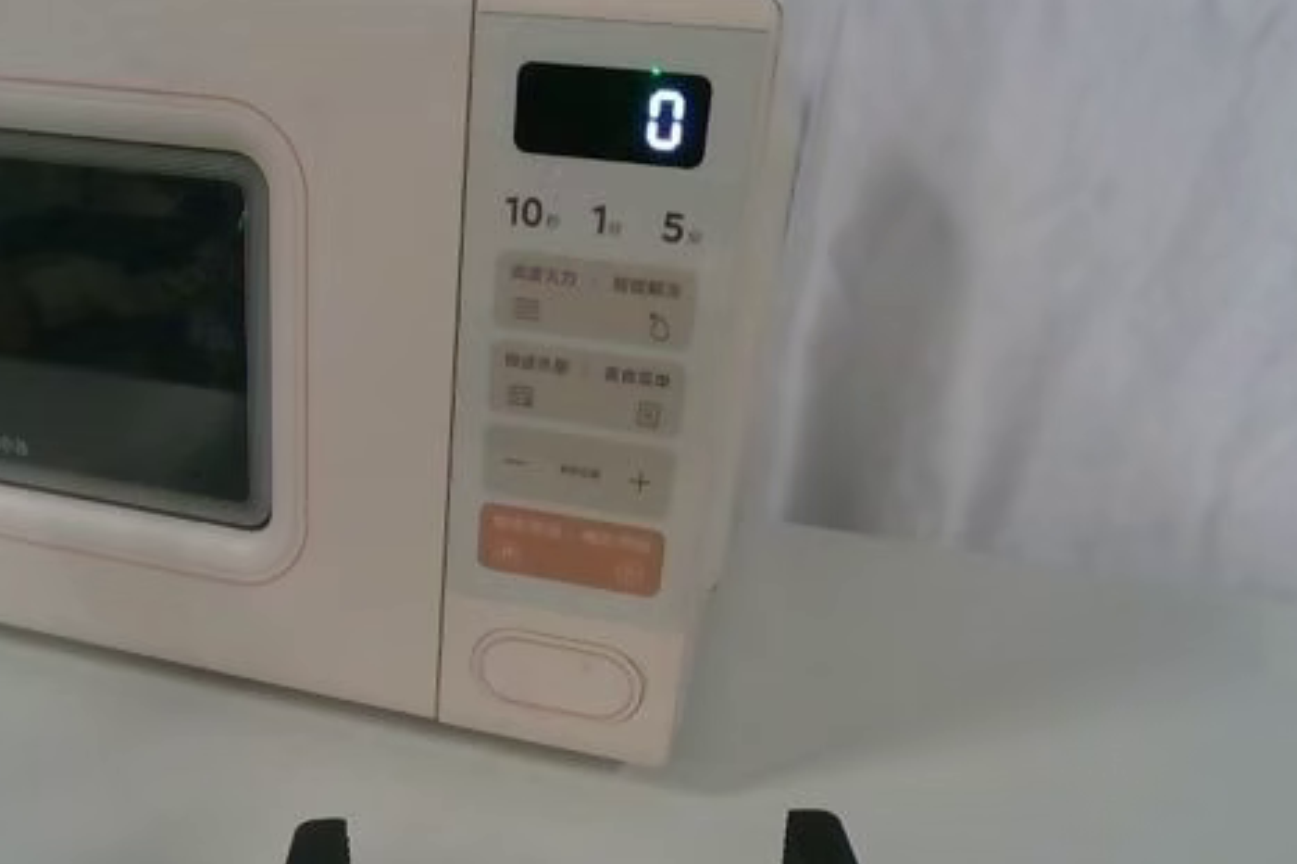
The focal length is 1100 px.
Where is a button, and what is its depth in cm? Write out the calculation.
Pixel: (556, 673)
Opposite edges: (472, 659), (641, 690)
Size in the image = sqrt((641 - 472)**2 + (690 - 659)**2) = 172 px
True size ~ 5.7 cm
Distance from the camera = focal length * true size / size in the image = 1100 * 5.7 / 172 = 36.5 cm
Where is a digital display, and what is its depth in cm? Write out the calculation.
Pixel: (606, 115)
Opposite edges: (518, 104), (706, 121)
Size in the image = sqrt((706 - 518)**2 + (121 - 104)**2) = 189 px
True size ~ 5.1 cm
Distance from the camera = focal length * true size / size in the image = 1100 * 5.1 / 189 = 29.7 cm
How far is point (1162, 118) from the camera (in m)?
0.561
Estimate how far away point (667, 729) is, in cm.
36.3
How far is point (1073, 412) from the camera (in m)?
0.622
